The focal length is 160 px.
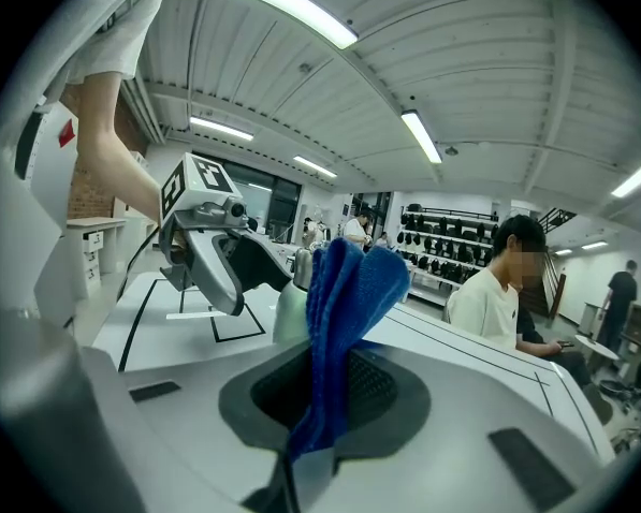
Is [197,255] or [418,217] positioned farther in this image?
[418,217]

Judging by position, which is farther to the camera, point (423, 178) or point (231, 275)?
point (423, 178)

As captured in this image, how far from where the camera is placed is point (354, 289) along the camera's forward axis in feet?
0.30

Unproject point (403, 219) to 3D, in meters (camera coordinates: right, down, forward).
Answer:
(1.779, -0.812, 3.191)

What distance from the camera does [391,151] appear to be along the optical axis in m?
2.63

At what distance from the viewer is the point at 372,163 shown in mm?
3335

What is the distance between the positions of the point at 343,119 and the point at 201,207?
2.91 m

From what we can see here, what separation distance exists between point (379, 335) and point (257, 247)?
24.7cm

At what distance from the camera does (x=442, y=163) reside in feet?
7.79

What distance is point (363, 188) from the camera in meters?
4.50

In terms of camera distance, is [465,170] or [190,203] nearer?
[190,203]

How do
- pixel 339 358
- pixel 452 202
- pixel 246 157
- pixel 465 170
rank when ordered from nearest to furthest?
pixel 339 358 < pixel 465 170 < pixel 246 157 < pixel 452 202

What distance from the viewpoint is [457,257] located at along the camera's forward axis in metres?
2.40

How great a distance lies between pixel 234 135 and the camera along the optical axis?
2.96 meters

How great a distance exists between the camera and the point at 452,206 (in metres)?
5.03

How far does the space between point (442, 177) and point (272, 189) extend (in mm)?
4615

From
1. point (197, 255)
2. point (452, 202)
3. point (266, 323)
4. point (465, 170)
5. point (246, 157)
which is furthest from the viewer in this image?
point (452, 202)

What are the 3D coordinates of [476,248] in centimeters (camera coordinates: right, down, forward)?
(274.4, -15.8, 214.3)

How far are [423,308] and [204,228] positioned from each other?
3339mm

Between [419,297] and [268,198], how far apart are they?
16.146 feet

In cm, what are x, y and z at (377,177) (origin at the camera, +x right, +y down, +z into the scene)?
(153.1, -217.0, 400.2)

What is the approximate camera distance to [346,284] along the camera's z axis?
3.69 inches

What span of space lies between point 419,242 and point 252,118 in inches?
152.77
